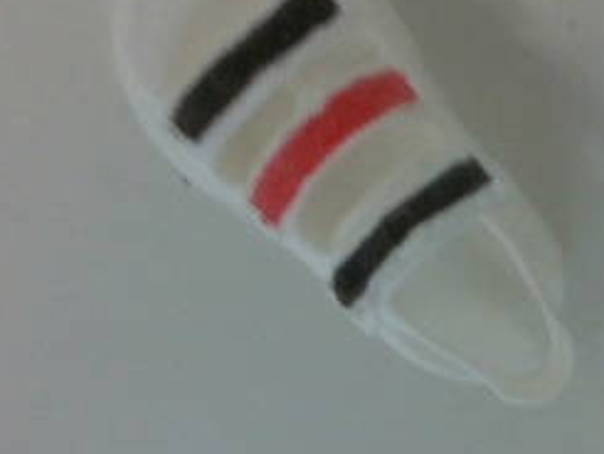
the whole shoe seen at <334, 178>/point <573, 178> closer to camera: whole shoe seen at <334, 178>
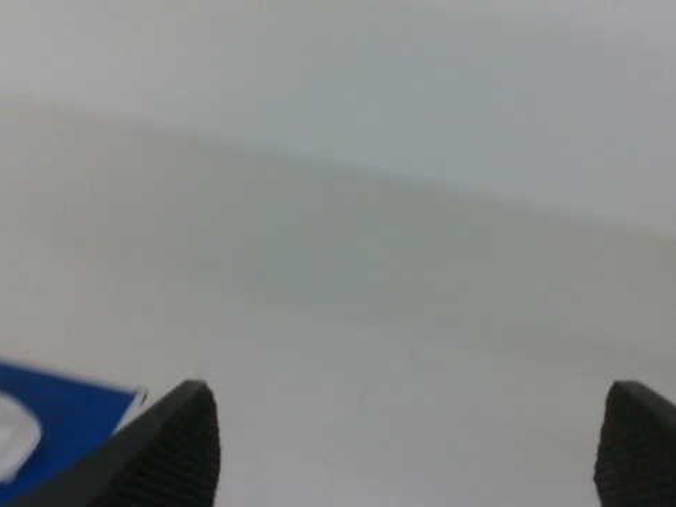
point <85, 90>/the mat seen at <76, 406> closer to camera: mat seen at <76, 406>
